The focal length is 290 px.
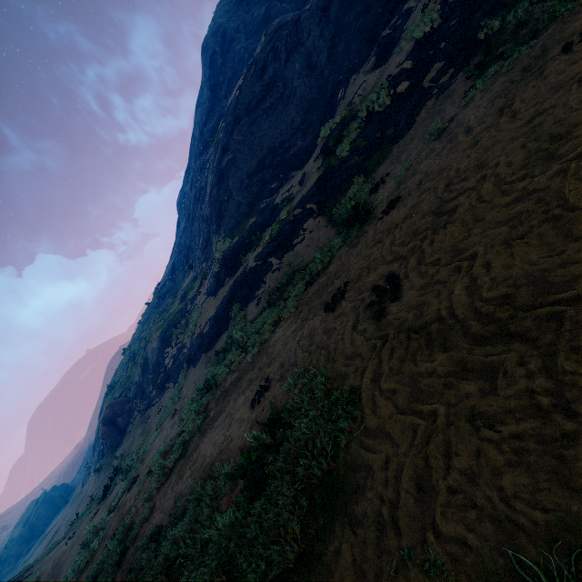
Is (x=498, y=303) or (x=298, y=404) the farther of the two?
(x=298, y=404)

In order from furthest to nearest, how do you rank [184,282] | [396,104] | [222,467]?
[184,282] > [396,104] > [222,467]

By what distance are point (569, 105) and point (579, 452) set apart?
4.43 meters

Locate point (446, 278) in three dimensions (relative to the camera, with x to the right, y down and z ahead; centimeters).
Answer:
(189, -15, 354)

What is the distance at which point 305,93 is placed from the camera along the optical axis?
1831cm

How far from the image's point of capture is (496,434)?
6.45 ft

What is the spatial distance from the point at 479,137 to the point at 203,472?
8.57 metres

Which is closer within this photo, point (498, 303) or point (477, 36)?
point (498, 303)

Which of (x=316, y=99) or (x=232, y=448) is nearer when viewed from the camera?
(x=232, y=448)

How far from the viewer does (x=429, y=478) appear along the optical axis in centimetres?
218

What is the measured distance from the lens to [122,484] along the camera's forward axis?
509 inches

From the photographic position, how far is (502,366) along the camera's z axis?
226cm

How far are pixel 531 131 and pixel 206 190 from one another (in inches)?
973

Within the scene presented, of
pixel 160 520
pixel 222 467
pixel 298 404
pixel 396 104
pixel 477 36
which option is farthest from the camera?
pixel 396 104

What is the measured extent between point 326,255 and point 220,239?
42.2 ft

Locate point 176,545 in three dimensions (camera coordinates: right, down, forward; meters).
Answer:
(-1.87, 4.17, 4.78)

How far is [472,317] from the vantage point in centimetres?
283

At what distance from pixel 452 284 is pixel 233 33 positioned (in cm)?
3899

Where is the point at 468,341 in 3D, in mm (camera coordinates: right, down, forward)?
(1636, 464, 2678)

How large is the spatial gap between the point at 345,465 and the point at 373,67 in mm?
16511

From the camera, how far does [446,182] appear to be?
213 inches

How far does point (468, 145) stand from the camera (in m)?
5.66

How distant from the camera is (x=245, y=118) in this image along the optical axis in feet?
66.9
